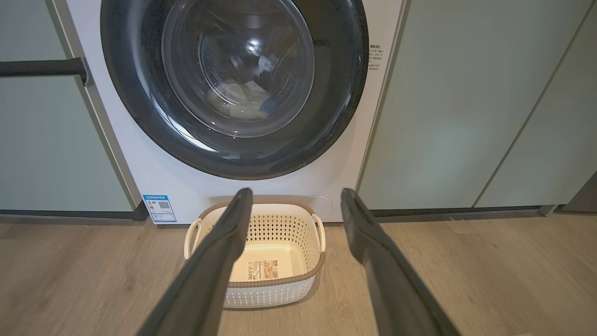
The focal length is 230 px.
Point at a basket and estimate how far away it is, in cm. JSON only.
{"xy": [278, 264], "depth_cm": 63.2}
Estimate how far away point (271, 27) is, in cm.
42.3
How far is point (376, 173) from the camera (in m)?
0.634
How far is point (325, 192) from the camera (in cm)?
66.1
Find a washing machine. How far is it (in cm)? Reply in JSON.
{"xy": [239, 80], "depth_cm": 49.6}
